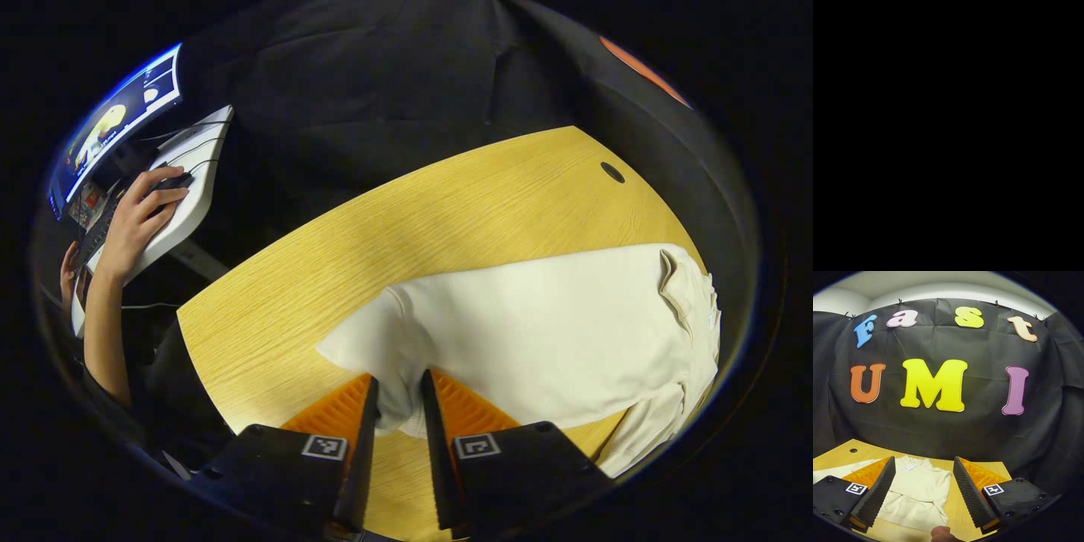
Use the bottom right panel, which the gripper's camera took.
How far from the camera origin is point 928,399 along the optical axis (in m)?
0.840

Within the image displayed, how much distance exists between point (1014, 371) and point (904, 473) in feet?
3.518

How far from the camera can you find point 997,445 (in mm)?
845

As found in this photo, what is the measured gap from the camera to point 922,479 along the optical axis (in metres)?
0.537

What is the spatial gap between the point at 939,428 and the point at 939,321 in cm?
105.4

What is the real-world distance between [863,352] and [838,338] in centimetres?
55.4

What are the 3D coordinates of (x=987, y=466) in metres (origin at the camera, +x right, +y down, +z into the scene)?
(0.317, 0.495, 0.769)

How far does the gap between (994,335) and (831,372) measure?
1678 millimetres

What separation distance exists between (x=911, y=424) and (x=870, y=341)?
1.038 m

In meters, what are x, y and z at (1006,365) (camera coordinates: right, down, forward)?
(0.452, -0.347, 0.795)

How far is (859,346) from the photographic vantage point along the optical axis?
86.8 centimetres

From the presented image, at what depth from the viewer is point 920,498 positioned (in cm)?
39.5

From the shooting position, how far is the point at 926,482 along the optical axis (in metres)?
0.515

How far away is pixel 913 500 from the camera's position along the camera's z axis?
376 mm

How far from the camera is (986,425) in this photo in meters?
0.833

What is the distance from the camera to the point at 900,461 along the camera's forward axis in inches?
26.97

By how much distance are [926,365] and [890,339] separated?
0.494 metres

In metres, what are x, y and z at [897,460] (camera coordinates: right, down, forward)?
(-0.329, 0.419, 0.687)
